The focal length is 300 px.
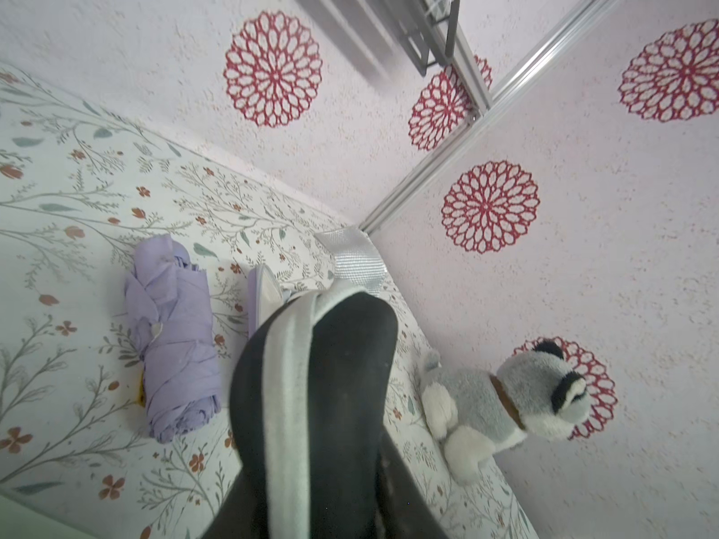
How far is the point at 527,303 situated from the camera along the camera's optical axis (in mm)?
666

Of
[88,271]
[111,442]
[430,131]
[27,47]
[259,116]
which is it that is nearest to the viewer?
[111,442]

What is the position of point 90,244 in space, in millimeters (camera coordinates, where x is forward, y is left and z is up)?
(256, 250, 22)

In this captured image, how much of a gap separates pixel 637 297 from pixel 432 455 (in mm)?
440

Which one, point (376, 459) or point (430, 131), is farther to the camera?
point (430, 131)

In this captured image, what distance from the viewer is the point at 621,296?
22.99 inches

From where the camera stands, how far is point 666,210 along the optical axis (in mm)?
569

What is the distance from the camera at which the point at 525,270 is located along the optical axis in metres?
0.68

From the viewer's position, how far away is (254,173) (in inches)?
22.60

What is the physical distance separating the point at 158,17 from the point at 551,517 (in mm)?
983

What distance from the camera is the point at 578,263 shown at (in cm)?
62.7

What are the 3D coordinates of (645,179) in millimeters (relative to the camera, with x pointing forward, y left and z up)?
(591, -505, 151)

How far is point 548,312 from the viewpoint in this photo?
644 millimetres

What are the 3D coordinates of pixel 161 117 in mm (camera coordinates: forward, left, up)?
(442, 313, 225)

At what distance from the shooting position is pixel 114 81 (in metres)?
0.39

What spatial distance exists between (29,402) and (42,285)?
3.41 inches

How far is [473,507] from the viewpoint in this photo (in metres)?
0.49

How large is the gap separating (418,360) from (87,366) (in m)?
0.55

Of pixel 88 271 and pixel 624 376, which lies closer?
pixel 88 271

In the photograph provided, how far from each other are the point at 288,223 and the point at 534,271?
51.5 centimetres

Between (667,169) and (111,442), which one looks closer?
(111,442)

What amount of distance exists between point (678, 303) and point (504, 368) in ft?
1.00

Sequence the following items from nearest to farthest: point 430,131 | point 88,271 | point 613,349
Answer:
point 88,271 → point 613,349 → point 430,131
